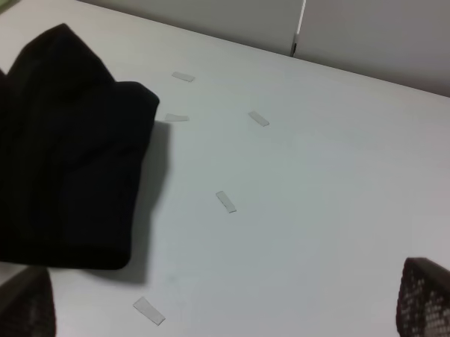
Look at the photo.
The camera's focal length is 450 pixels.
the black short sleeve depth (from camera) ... 44.1cm
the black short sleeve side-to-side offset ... Left 14.4cm
